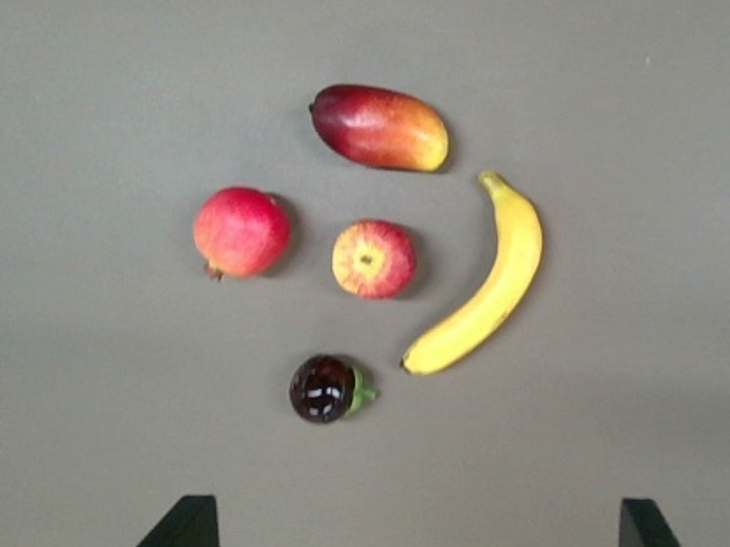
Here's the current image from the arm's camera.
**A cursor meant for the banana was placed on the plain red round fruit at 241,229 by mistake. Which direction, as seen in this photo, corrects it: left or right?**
Right.

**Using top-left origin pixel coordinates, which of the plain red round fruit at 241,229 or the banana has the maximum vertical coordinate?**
The banana.

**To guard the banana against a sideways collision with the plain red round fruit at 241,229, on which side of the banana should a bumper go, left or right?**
Left.

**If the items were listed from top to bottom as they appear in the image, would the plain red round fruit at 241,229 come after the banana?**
No.

